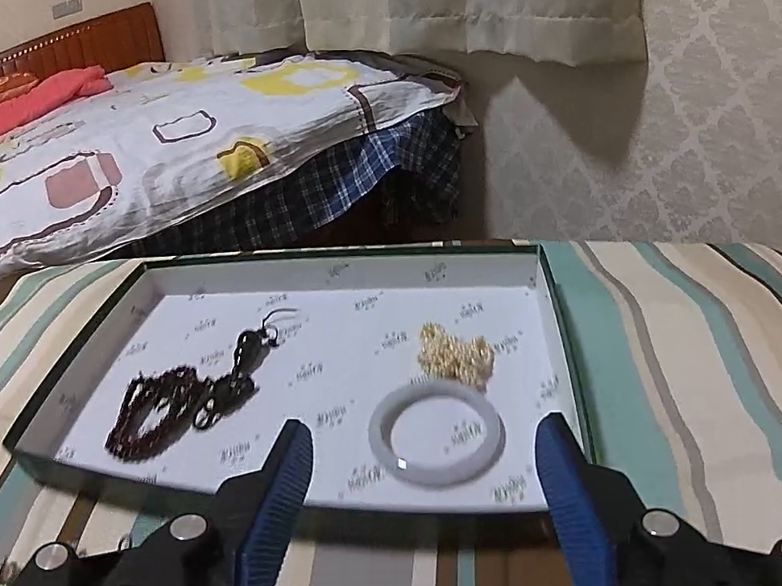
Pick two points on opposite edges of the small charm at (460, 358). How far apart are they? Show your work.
True size ≈ 4.4 cm
Edges: (421, 347), (492, 367)
Apparent size = √((492 − 421)² + (367 − 347)²) = 74 px
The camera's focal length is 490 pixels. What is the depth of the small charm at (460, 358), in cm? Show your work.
Depth = focal length × true size ÷ apparent size = 490 × 4.4 ÷ 74 = 29.1 cm
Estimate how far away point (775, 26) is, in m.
0.456
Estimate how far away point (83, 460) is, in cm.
24.3
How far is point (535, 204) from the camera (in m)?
0.946
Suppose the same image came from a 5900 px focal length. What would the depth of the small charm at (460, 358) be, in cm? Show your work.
Depth = focal length × true size ÷ apparent size = 5900 × 4.4 ÷ 74 = 350.8 cm
